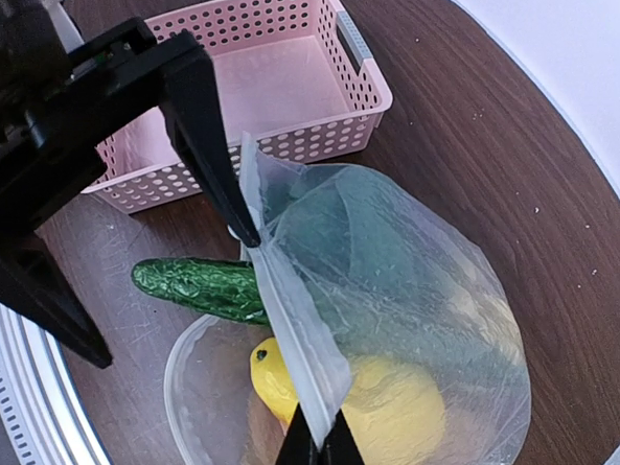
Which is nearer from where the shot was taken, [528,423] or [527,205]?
[528,423]

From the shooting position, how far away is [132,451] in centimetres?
27.0

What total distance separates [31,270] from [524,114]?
0.520 metres

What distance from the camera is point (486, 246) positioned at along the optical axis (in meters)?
0.342

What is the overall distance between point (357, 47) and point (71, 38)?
0.892ft

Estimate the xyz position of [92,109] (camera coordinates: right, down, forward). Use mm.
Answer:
(-71, -40, 95)

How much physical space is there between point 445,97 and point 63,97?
0.418 m

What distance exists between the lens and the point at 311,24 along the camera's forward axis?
1.323ft

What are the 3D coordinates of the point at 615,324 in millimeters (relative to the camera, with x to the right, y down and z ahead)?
(377, 116, 314)

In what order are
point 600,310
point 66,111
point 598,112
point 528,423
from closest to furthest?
point 66,111, point 528,423, point 600,310, point 598,112

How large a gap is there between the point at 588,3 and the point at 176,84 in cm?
51.1

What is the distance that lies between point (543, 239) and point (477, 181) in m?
0.105

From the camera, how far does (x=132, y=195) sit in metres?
0.306

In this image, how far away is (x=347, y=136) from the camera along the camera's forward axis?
0.328 metres

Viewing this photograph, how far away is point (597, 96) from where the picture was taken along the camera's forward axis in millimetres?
353

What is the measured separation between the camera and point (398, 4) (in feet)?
1.500

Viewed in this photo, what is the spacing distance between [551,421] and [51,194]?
0.460m

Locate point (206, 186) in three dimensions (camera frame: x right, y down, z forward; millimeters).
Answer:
(-40, -17, 131)

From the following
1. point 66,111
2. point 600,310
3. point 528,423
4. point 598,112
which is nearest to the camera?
point 66,111

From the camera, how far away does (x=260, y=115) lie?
0.381 meters

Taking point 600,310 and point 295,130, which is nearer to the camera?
point 295,130

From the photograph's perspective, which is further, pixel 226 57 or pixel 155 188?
pixel 226 57

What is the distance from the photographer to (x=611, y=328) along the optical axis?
31.3cm
